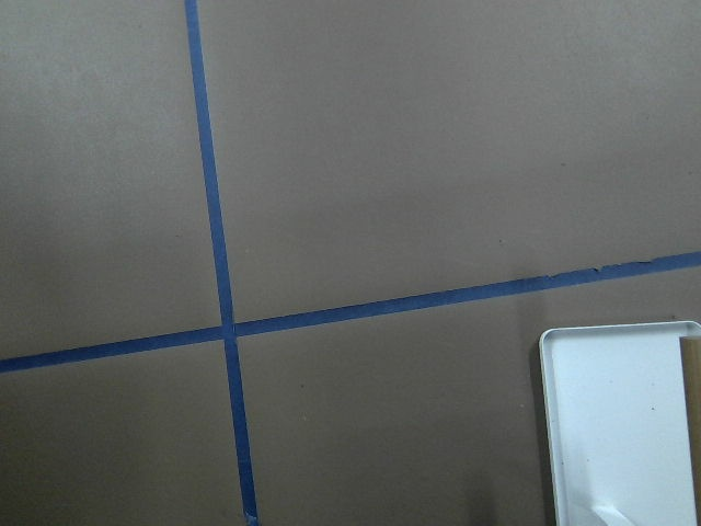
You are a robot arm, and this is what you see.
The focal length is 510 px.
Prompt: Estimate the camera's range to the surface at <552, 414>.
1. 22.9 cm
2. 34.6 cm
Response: 2

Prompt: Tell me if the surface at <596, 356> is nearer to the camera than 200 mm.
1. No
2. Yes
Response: 1

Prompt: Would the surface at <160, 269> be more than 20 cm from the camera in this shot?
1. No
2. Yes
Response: 2

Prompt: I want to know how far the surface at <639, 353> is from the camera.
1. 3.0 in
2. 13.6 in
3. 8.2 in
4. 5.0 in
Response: 2

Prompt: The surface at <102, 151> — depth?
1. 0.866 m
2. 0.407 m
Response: 2

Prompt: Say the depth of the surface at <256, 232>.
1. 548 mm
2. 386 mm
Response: 2

